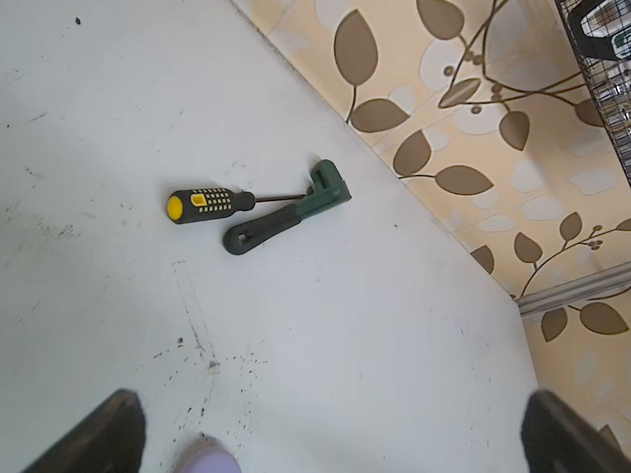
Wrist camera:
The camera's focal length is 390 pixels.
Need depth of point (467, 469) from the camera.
21.1 inches

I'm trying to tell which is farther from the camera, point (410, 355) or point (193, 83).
point (410, 355)

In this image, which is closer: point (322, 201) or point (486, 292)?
point (322, 201)

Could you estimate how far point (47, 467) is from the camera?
3.0 inches

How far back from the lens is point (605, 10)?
14.7 inches

